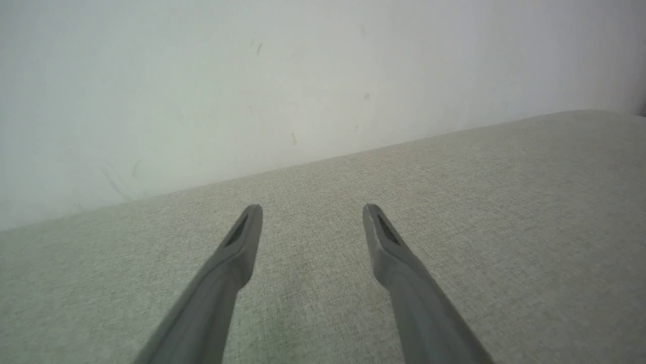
spatial distance pixel column 158, row 155 to the pale wall near column 253, row 75 (centimeters): 17.5
viewer distance to pixel column 300, row 28 (centimeters): 32.2
closer to camera (pixel column 584, row 220 vs the pale wall near column 253, row 75): pixel column 584, row 220
camera depth of pixel column 430, row 247 (centimeters): 15.3
pixel column 250, row 320 → pixel column 430, row 247 length (centimeters): 11.2
distance camera to pixel column 194, row 119 (centimeters): 33.7
lens-to-pixel column 158, row 155 distance (centimeters): 34.6
3D dist pixel column 363, row 65 to pixel column 194, row 119 (centimeters): 25.7
